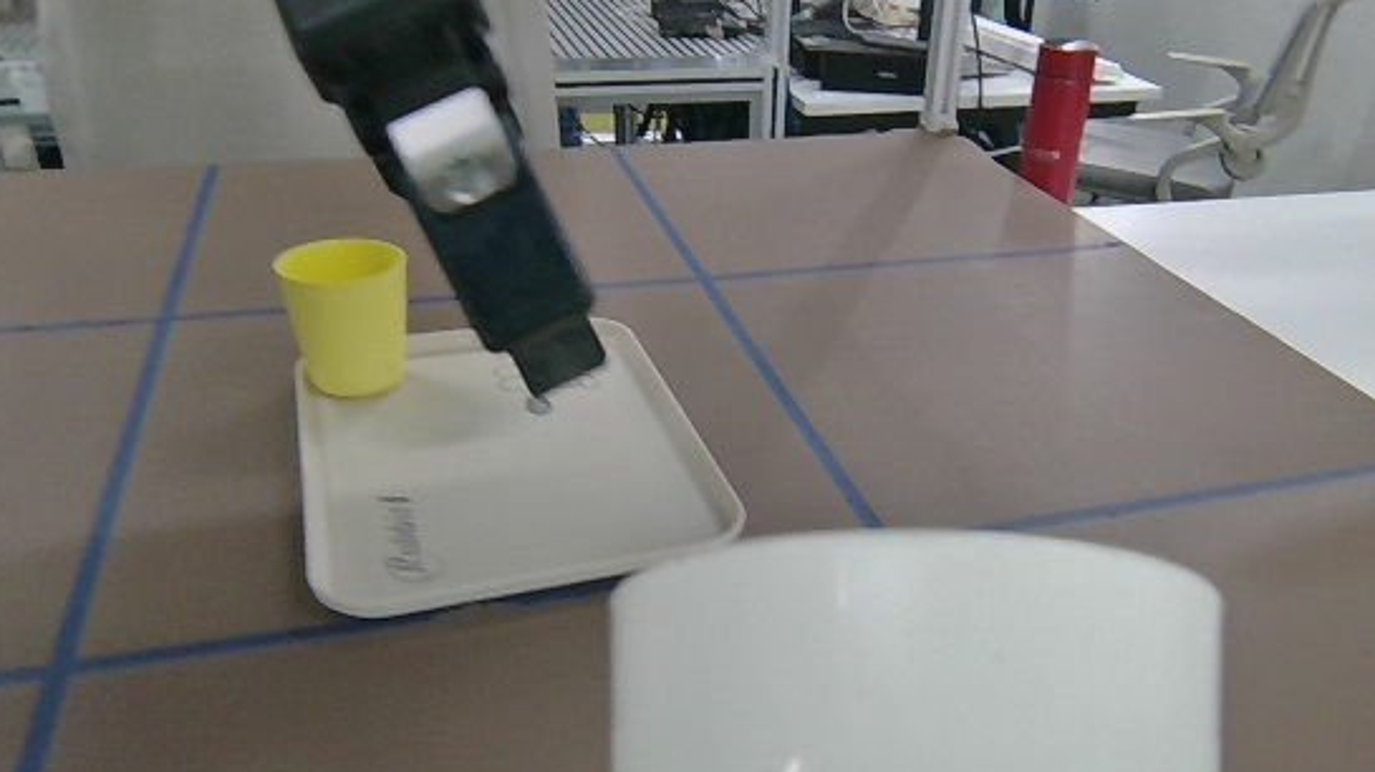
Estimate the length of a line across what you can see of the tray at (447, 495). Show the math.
Real span ≈ 22.2 cm
Edge pixels: (304, 493), (689, 423)
Span in pixels = √((689 - 304)² + (493 - 423)²) = 391 px
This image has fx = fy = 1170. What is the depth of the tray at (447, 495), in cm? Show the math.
Depth = focal length × real span / span in pixels = 1170 × 22.2 / 391 = 66.4 cm
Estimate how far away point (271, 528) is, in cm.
61.9
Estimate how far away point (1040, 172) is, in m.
1.295
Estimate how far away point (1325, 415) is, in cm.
78.9
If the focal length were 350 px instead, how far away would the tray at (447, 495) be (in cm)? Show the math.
Depth = focal length × real span / span in pixels = 350 × 22.2 / 391 = 19.9 cm
